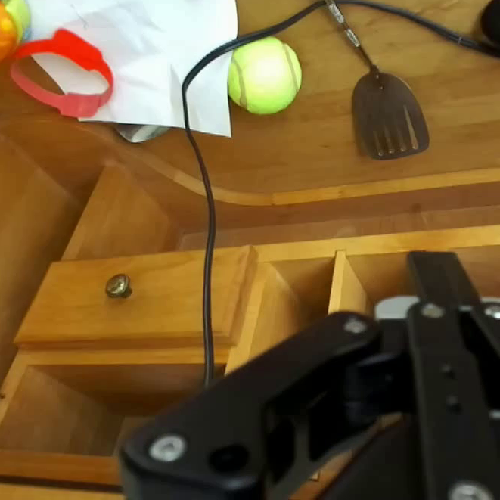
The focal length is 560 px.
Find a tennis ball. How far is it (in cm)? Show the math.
Pixel: (265, 67)
Edge pixels: (264, 38), (264, 113)
Apparent span = 113 − 38 = 75 px
Actual span ≈ 5.8 cm
Distance from the camera = focal length × actual span / apparent span = 560 × 5.8 / 75 = 43.3 cm
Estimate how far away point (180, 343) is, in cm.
43.1
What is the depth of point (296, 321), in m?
0.50
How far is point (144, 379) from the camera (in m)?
0.48
